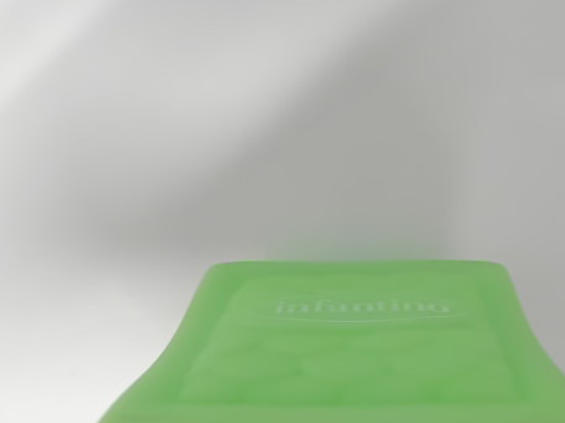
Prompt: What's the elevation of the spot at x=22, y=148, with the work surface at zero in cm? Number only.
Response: 0.0

